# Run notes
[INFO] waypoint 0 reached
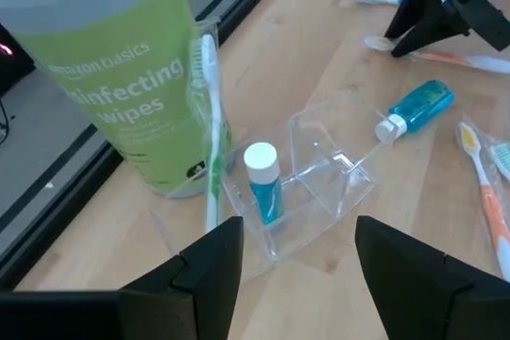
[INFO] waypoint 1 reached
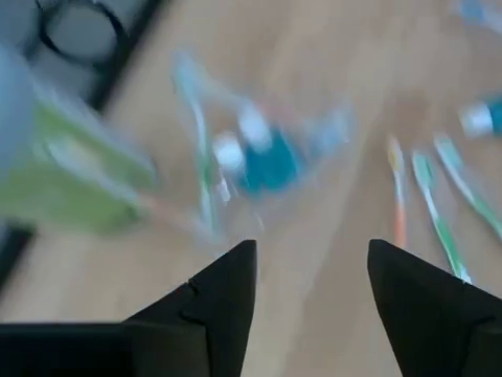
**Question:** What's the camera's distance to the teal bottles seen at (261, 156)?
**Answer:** roughly 29.2 cm

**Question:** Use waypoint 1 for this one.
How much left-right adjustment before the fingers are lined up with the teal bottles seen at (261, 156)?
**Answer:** left 2.6 cm

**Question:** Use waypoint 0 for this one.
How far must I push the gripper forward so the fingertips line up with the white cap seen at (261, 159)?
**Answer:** roughly 9.3 cm

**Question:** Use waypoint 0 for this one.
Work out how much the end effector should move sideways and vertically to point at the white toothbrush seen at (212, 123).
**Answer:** left 4.7 cm, up 1.8 cm

